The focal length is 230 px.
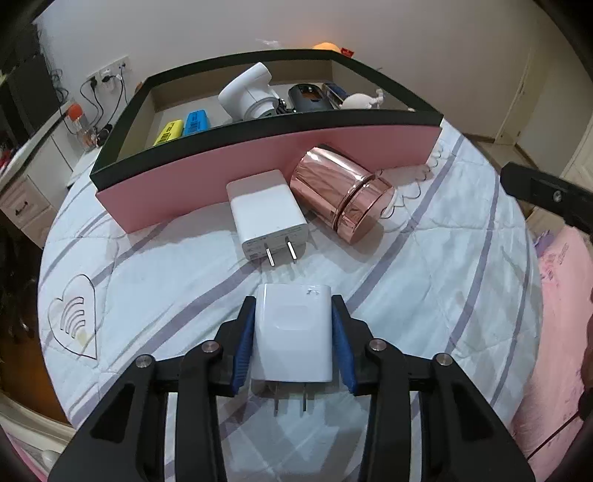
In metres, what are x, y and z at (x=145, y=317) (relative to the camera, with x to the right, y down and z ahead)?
(-0.087, 0.043, 0.110)

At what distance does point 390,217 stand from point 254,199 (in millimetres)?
96

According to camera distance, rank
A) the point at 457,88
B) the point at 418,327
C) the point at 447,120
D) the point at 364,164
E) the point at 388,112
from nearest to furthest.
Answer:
the point at 418,327
the point at 388,112
the point at 364,164
the point at 457,88
the point at 447,120

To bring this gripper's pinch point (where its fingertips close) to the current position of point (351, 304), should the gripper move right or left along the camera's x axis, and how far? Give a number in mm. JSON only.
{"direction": "right", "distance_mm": 33}

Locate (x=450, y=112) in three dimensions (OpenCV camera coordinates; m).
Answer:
(1.375, -1.132, 1.366)

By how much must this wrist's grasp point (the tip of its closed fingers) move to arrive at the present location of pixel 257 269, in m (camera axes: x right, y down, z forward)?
(-0.019, -0.020, 0.001)

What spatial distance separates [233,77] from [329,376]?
357 mm

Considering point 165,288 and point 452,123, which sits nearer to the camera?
point 165,288

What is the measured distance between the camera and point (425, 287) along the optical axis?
0.125 metres

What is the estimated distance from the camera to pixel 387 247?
0.463ft

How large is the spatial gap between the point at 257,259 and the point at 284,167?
0.065 meters

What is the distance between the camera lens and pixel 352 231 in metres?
0.123

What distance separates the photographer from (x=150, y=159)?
0.110 metres

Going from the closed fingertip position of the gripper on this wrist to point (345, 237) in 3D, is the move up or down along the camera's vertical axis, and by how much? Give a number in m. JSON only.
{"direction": "up", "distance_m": 0.039}

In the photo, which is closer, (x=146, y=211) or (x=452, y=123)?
(x=146, y=211)

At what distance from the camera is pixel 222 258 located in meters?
0.134

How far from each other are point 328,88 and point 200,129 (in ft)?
0.570

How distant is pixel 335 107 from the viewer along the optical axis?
0.785ft

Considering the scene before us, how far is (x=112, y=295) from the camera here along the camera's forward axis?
4.52 inches

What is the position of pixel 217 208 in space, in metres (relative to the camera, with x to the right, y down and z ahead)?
(-0.052, -0.025, 0.154)

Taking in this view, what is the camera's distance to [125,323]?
0.106 m

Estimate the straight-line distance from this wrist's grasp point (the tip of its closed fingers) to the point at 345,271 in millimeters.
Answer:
38

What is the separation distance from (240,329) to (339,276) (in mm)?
66

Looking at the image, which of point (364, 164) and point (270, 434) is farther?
point (364, 164)

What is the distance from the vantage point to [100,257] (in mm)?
128

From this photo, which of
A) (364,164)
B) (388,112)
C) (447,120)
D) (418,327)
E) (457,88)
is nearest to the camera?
(418,327)

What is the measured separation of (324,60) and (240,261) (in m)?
0.336
